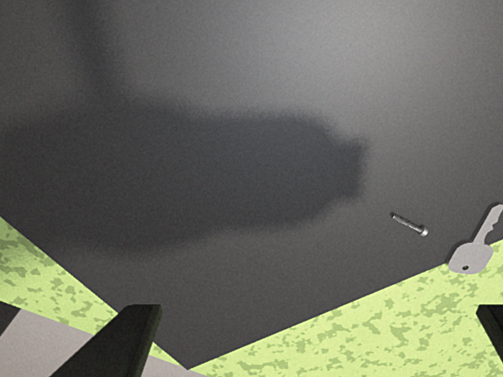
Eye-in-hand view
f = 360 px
The key is how far from the camera?
21.9 cm
Hey, is the hand aimed at the bolt to within about 4 cm?
no
Lateral offset, tool tip to the key?
right: 10.6 cm
how far till the fingertips are even with the bolt
9.5 cm
Along the gripper's forward direction, how far do the fingertips have left to point <180, 112>?
9.7 cm
How far laterally do the gripper fingers have to travel to be aligned with point <383, 266>?
right: 5.4 cm
Find the distance between point <383, 266> and the camera.
23.0 cm
Tell me the along-axis distance from the gripper's tips to point <156, 208>.
9.5 cm
